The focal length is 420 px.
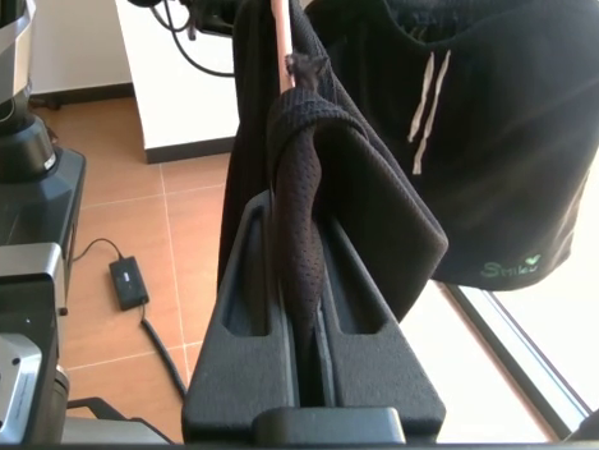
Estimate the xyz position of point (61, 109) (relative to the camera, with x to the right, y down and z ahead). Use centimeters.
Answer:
(-146.0, -71.3, 238.2)

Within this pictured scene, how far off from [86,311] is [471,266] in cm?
123.2

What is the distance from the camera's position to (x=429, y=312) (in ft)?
4.710

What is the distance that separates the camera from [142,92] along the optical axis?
1860mm

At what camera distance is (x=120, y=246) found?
1.594m

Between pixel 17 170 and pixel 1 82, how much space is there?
122mm

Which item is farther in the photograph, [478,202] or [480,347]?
[480,347]

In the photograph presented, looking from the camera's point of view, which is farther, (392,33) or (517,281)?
(517,281)

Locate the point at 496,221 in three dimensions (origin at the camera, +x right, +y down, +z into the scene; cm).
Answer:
(30.2, -0.5, 66.7)

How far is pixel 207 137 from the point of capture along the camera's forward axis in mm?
2096

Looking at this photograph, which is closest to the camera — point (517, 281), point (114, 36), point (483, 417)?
point (517, 281)

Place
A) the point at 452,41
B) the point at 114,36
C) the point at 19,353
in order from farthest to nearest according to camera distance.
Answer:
the point at 114,36
the point at 452,41
the point at 19,353

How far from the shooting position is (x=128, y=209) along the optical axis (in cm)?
176.0

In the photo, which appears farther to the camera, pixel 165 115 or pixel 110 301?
pixel 165 115

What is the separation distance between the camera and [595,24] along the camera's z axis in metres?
0.490

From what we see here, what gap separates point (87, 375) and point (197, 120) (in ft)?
4.252

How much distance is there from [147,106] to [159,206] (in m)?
0.510

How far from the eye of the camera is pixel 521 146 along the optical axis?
0.581m

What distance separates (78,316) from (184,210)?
0.630 metres

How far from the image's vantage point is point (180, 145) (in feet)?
6.723

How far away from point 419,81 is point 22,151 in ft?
1.785

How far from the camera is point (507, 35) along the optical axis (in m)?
0.518

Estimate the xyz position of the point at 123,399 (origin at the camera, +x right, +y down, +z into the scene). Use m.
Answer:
(-0.516, 0.512, 1.152)
